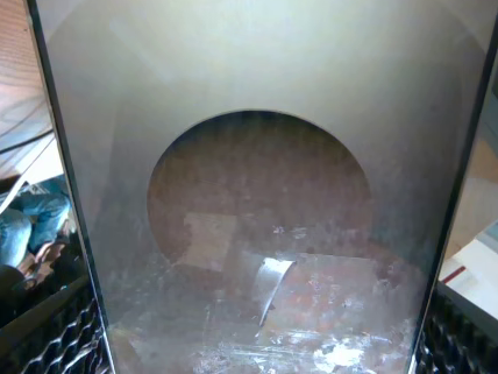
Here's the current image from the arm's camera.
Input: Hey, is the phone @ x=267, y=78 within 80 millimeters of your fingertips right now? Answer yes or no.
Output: yes
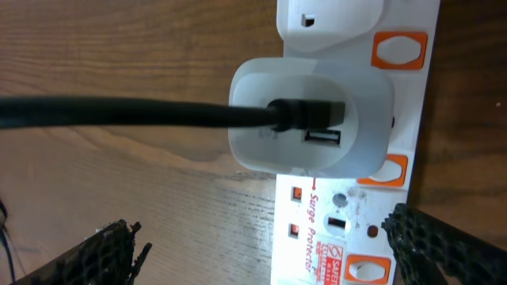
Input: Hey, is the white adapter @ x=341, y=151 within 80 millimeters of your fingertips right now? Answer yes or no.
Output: yes
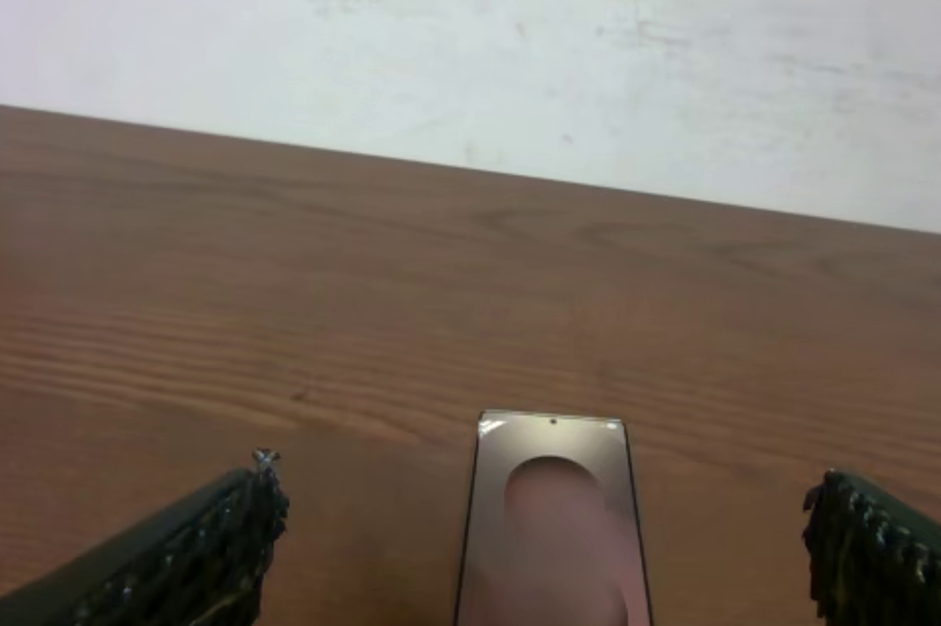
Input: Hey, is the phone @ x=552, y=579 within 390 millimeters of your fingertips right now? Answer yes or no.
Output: yes
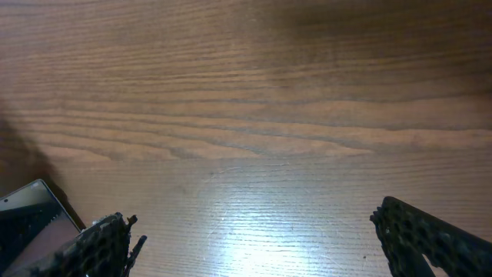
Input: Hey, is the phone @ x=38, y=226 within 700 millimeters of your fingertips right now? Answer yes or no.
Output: yes
